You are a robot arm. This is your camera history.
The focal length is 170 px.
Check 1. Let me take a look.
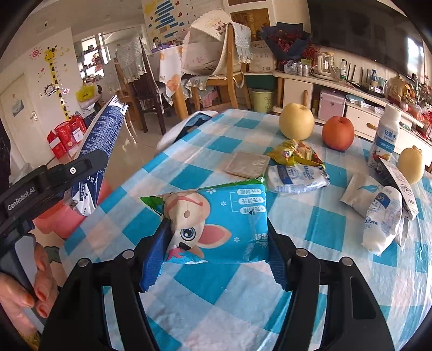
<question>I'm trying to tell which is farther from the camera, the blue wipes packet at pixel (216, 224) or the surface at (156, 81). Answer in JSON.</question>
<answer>{"estimate": "surface at (156, 81)"}</answer>
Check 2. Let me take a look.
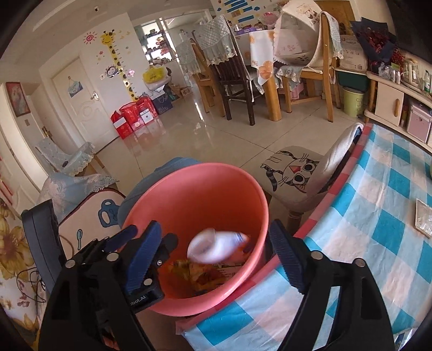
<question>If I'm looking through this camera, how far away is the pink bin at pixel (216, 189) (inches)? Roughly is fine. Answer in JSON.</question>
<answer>{"estimate_in": 11}</answer>
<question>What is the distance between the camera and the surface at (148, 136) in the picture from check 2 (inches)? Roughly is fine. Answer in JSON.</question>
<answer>{"estimate_in": 82}</answer>
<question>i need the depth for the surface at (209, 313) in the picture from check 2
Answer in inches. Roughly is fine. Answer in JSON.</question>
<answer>{"estimate_in": 6}</answer>
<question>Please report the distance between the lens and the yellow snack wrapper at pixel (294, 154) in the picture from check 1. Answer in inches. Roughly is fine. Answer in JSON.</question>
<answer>{"estimate_in": 10}</answer>
